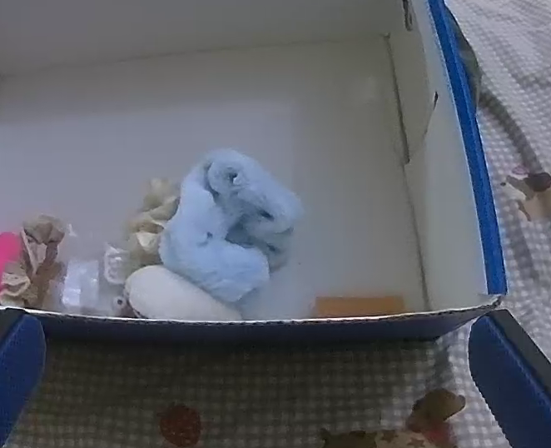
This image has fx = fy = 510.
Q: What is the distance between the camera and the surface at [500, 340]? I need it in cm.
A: Around 9.6 centimetres.
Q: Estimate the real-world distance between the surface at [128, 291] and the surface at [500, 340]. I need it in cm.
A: Around 18.6 centimetres.
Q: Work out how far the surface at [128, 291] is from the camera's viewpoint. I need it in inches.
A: Around 9.5 inches.
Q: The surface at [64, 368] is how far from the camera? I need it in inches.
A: Around 10.8 inches.
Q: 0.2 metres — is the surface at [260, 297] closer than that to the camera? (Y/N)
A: N.
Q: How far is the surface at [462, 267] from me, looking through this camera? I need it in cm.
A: Around 20.9 centimetres.
